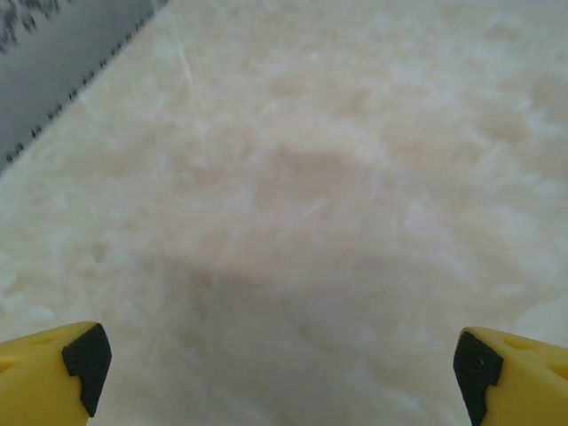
**Is the spot at pixel [442, 115] farther from the camera than the spot at pixel [115, 382], or is it the other way around?
(1) the spot at pixel [442, 115] (2) the spot at pixel [115, 382]**
1

**Need to know how much deeper the spot at pixel [487, 151] is than the spot at pixel [522, 351].
(1) 122 mm (2) 171 mm (3) 240 mm**
2

**What depth would a depth sensor at the camera report for the spot at pixel [19, 291]?
(1) 199 mm (2) 377 mm (3) 106 mm**
1

**Estimate the distance between the camera and the spot at pixel [169, 257].
(1) 330 mm (2) 208 mm**
2

**Depth of the spot at pixel [248, 278] from the viewer?
(1) 551 mm (2) 920 mm (3) 198 mm (4) 330 mm**
3

**For the log: distance between the spot at pixel [487, 151] and the spot at pixel [115, 382]?
(1) 458 mm (2) 272 mm**
2

